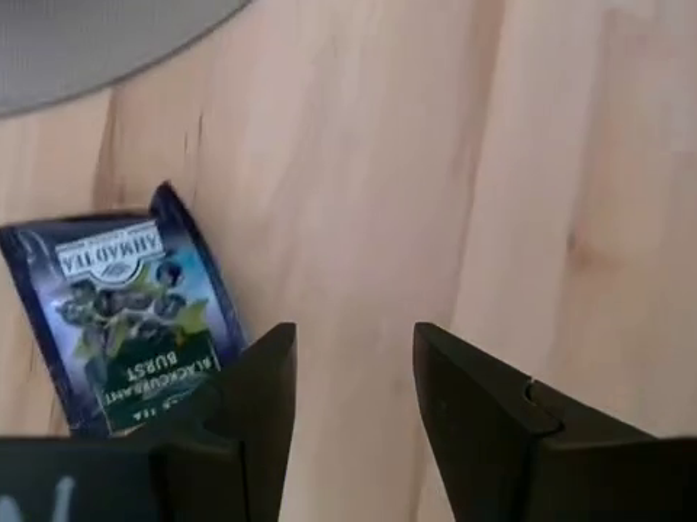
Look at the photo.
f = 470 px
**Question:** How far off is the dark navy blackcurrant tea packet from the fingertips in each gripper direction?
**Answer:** 7.5 cm to the left, 0.1 cm up, 4.6 cm forward.

